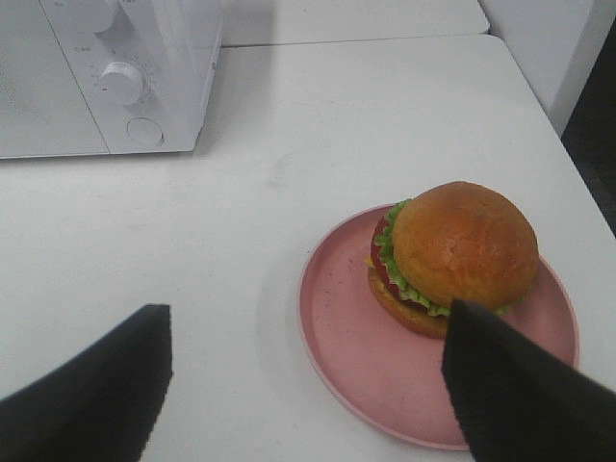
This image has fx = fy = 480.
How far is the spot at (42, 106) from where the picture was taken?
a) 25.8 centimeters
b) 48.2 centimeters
b)
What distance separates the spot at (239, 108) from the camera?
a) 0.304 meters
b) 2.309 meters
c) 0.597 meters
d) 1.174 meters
c)
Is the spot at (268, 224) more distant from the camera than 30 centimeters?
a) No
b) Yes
b)
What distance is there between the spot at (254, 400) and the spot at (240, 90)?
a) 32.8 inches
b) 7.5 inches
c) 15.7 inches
c)
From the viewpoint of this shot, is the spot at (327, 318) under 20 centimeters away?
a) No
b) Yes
a)
